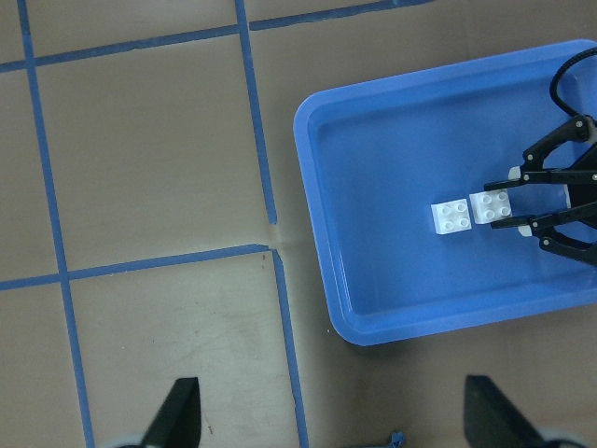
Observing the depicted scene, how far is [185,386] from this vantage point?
0.136 meters

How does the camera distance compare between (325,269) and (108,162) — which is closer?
(325,269)

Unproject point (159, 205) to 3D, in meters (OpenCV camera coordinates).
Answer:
(-0.155, -0.022, 0.478)

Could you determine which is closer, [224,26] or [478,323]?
[478,323]

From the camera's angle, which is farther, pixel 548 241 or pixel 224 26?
pixel 224 26

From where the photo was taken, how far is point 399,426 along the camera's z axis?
1.564ft

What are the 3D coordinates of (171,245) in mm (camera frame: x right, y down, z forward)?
(-143, 21, 478)

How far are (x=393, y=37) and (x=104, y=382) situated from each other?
495 mm

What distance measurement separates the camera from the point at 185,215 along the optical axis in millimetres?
477

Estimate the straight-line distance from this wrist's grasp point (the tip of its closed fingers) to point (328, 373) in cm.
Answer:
33.4

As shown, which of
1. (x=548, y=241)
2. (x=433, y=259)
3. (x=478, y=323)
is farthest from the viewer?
(x=433, y=259)

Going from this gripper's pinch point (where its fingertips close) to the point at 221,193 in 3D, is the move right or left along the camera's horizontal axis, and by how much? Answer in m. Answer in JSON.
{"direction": "left", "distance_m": 0.100}

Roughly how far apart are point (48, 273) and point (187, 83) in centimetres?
26.1

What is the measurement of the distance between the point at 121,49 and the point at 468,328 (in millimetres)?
487

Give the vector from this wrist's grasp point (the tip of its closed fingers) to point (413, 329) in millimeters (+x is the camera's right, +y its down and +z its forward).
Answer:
(103, 48, 284)

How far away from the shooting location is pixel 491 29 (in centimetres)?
46.5

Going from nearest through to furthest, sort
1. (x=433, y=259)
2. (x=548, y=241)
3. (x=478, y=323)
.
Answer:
(x=548, y=241) → (x=478, y=323) → (x=433, y=259)

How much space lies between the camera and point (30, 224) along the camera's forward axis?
0.481 meters

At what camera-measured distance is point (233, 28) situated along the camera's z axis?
0.471 meters

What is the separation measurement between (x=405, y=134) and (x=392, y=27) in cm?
11.7

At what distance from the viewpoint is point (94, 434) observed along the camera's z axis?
48.4 centimetres

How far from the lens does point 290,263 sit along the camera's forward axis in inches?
18.72

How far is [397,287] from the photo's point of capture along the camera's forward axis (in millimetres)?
472

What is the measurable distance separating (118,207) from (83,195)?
0.041 m

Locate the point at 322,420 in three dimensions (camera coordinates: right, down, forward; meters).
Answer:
(0.024, 0.215, 0.478)

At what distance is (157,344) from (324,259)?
0.694 feet

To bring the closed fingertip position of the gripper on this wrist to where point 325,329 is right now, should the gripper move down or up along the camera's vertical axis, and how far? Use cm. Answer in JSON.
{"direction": "down", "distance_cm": 5.6}
